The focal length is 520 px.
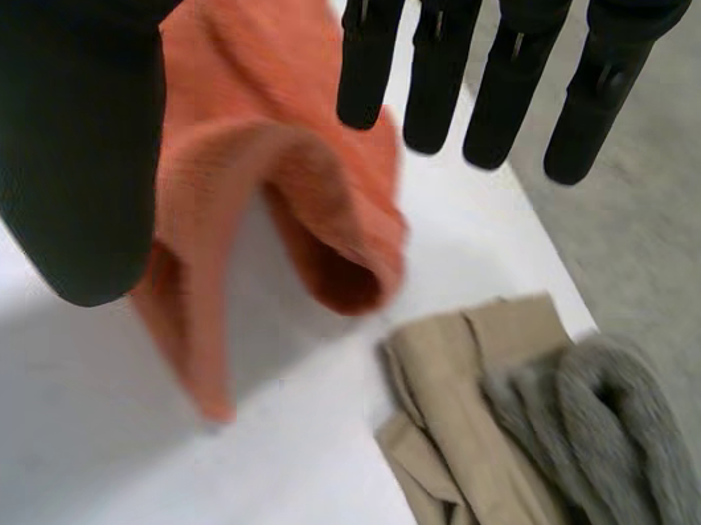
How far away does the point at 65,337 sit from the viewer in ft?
0.66

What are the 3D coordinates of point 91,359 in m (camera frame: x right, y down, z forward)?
(-0.101, 0.038, 0.204)

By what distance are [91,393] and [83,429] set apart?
0.044 ft

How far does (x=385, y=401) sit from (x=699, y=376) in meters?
0.49

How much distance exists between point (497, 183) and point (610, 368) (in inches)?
15.25

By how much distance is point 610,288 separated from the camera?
2.063ft

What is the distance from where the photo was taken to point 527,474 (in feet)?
0.91

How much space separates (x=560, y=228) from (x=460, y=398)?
42.8cm

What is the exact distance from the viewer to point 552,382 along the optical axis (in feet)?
0.88

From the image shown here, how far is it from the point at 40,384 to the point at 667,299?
0.63m

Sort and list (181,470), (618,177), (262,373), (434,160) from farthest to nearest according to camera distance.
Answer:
(618,177), (434,160), (262,373), (181,470)

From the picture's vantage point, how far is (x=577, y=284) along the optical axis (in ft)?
2.13

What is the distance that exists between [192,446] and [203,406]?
17 mm

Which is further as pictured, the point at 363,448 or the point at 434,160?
the point at 434,160

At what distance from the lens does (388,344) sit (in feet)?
1.01

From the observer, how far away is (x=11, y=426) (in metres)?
0.18

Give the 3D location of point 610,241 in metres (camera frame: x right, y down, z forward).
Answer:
(0.310, -0.025, 0.614)

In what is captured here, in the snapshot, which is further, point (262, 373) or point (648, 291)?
point (648, 291)

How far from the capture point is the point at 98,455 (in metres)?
0.19

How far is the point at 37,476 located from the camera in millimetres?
176

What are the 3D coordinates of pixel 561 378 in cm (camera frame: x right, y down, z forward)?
(10.2, 5.6, 24.8)

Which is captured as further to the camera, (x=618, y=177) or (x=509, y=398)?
(x=618, y=177)

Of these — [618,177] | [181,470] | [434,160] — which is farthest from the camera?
[618,177]
